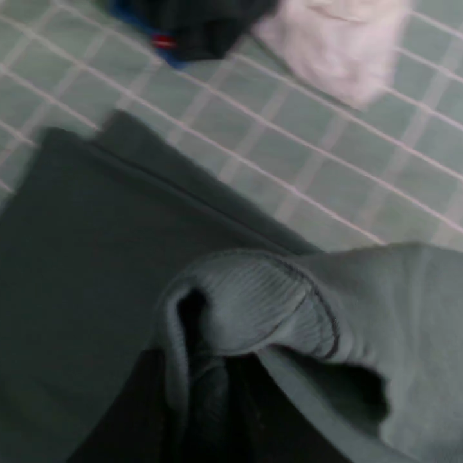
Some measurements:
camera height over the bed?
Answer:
364 millimetres.
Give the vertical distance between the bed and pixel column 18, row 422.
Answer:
19 millimetres.
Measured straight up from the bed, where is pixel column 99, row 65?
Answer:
0 millimetres.
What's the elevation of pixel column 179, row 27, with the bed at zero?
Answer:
19 millimetres.
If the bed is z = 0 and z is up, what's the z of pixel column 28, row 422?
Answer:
20 millimetres.
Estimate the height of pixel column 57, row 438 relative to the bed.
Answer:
22 millimetres.
